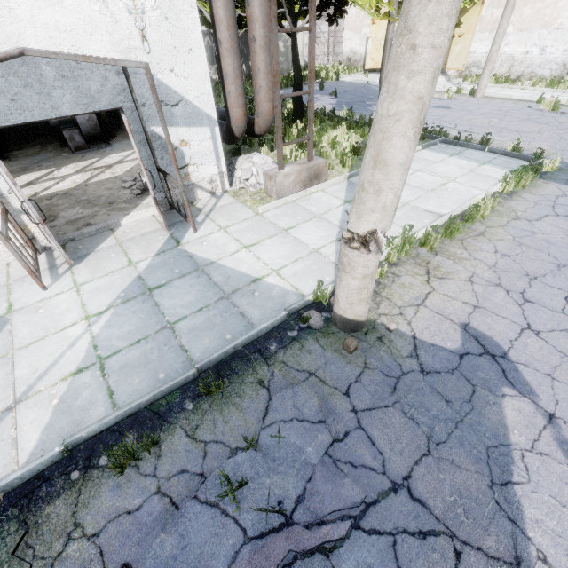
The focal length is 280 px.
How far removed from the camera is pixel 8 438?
323 centimetres

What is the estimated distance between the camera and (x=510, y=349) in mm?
3793

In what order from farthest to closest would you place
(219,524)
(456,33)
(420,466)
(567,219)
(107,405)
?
(456,33) > (567,219) > (107,405) > (420,466) > (219,524)

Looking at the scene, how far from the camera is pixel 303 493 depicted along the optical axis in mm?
2727

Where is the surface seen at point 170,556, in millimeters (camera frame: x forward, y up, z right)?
(2400, -2299, -956)

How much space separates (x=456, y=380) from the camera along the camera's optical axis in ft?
11.5

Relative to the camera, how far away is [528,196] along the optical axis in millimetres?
6922

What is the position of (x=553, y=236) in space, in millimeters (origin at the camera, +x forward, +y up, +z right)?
(5648, 944, 5357)

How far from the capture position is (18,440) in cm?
321

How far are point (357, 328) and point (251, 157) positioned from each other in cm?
648

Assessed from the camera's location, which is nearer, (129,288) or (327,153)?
(129,288)

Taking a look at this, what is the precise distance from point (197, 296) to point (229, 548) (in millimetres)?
3303

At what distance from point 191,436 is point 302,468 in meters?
1.26

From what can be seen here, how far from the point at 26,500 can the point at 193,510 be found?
1.69 m

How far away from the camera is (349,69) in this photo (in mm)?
26141

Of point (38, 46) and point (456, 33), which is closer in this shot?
point (38, 46)

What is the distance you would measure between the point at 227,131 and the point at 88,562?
8.75 metres

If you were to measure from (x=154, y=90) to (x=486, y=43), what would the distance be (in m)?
25.0

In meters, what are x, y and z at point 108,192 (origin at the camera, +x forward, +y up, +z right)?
(8.01, 2.59, -4.94)

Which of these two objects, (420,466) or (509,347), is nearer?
(420,466)

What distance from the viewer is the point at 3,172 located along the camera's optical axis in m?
4.46

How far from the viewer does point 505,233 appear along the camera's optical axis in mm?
5793

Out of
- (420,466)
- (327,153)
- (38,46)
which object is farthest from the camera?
(327,153)
